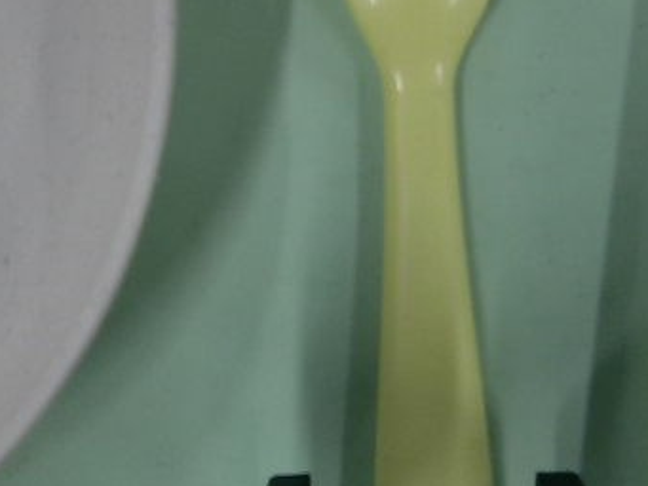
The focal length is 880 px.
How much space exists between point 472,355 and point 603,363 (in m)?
0.024

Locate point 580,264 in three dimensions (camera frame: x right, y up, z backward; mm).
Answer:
(46, -4, -156)

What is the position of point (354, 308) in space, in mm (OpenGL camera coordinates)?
(6, -12, -159)

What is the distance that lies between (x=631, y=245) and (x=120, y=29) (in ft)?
0.308

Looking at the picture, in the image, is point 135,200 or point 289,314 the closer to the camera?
point 135,200

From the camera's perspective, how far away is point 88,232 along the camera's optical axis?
0.476 feet

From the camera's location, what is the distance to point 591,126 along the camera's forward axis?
0.153 m

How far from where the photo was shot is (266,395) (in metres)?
0.162

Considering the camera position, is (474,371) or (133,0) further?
(474,371)

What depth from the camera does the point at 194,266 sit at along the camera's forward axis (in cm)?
16.0

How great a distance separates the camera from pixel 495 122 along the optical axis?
154 mm

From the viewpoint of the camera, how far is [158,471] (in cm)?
16.5

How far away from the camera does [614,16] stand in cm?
15.0

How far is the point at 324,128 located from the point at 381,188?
0.048 feet

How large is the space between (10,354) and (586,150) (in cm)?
10.6

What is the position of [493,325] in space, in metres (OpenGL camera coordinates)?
(0.030, -0.015, -0.159)

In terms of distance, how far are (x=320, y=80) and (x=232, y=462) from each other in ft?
0.234

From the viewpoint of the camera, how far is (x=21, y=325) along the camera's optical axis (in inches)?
6.14

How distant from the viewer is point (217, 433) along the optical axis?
16.3 cm
